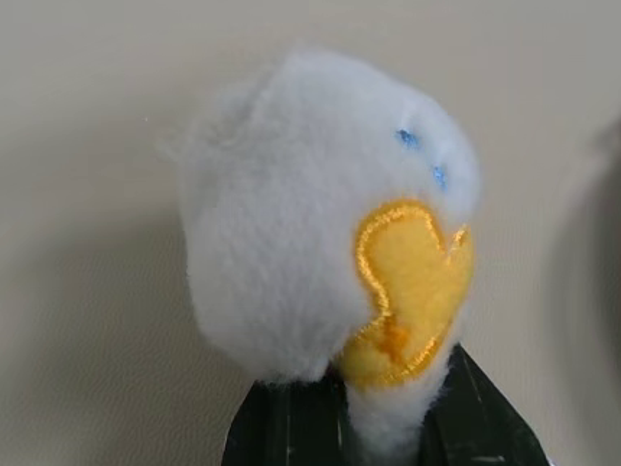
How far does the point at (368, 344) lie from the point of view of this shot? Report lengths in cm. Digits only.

6.5

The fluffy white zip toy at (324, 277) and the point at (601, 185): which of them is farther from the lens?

point at (601, 185)

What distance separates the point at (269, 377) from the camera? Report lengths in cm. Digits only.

6.7

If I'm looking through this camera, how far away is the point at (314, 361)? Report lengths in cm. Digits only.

6.6

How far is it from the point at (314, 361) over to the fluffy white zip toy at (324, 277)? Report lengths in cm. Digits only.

1.0

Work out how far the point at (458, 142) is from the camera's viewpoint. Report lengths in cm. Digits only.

7.8

